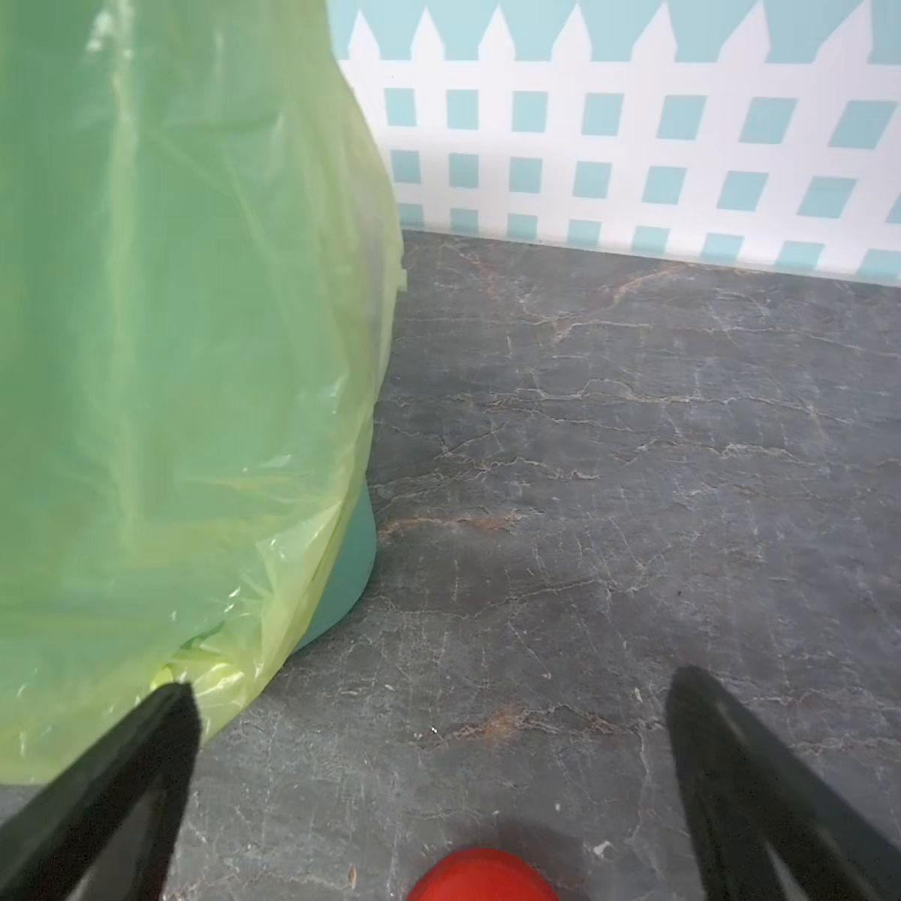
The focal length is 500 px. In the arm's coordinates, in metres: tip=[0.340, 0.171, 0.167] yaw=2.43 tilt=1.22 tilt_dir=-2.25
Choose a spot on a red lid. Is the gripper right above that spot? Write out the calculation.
Red lid: pixel (480, 874)
Spot straight below the gripper: (458, 842)
Gap right in the picture ≈ 0.008 m
Gap up in the picture ≈ -0.011 m
Picture right, in the arm's axes = (cos(yaw), sin(yaw)) = (cos(2.43), sin(2.43)) = (-0.757, 0.653)
Picture up, in the arm's axes = (-sin(yaw), cos(yaw)) = (-0.653, -0.757)
Move = gap right · picture right + gap up · picture up = 0.008 · (-0.757, 0.653) + (-0.011) · (-0.653, -0.757) = (0.001, 0.014) m
New position = tip + move = (0.340, 0.171) + (0.001, 0.014) = (0.341, 0.185) m
Length of the move = √(0.001² + 0.014²) = 0.014 m
Lined up (within 0.02 m)? 0.014 < 0.02, so yes
